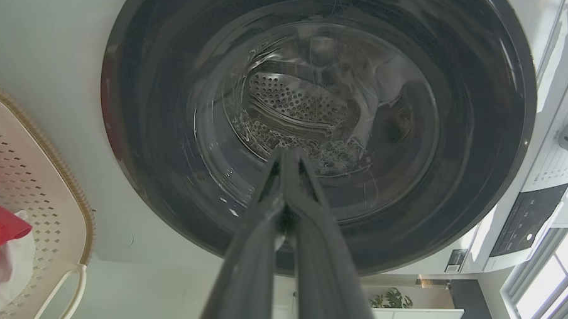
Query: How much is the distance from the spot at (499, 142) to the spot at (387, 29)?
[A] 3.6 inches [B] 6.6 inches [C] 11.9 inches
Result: B
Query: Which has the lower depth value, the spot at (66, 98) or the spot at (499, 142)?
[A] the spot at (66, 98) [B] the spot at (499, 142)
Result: B
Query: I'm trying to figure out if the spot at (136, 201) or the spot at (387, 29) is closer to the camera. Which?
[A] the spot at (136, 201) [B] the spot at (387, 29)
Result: B
